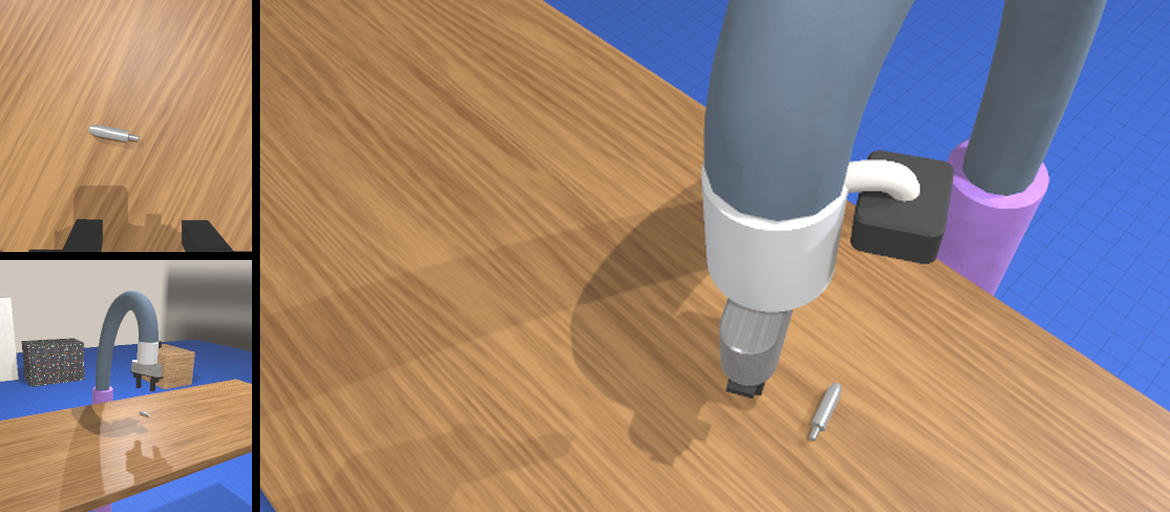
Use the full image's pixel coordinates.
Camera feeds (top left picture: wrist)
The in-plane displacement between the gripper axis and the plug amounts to 0.020 metres to the left and 0.044 metres up.
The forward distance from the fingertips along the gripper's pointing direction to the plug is 0.105 metres.
